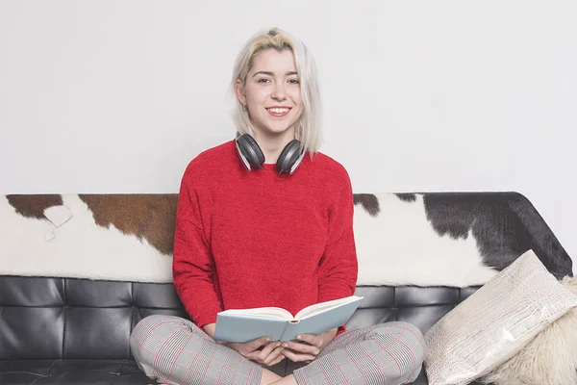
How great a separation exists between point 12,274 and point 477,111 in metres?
1.79

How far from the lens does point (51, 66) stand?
2490mm

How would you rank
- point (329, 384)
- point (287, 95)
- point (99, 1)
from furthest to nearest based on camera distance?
1. point (99, 1)
2. point (287, 95)
3. point (329, 384)

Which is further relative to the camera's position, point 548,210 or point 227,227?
point 548,210

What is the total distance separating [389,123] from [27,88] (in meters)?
1.42

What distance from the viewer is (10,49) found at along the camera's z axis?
2492 mm

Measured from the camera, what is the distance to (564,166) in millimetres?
2594

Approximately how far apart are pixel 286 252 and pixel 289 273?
0.06 metres

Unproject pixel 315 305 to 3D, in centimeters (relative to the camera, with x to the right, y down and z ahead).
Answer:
(6, 27, 150)

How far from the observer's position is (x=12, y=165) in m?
2.54

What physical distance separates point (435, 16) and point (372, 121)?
1.56ft

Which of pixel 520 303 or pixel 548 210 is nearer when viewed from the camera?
pixel 520 303

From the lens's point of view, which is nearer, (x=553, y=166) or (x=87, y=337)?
(x=87, y=337)

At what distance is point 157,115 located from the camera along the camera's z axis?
2.49 metres

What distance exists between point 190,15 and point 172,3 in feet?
0.28

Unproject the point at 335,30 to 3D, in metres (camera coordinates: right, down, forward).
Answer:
(0.18, -0.63, 2.49)

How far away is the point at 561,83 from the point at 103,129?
181 centimetres

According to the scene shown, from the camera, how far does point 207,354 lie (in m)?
1.57

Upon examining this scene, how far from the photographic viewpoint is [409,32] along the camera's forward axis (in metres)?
2.50

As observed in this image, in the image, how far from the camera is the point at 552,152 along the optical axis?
8.46 feet

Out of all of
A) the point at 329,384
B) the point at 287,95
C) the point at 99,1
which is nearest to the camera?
the point at 329,384

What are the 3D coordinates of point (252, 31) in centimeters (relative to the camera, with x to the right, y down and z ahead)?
(-14, -62, 246)

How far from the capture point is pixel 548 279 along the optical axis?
69.9 inches
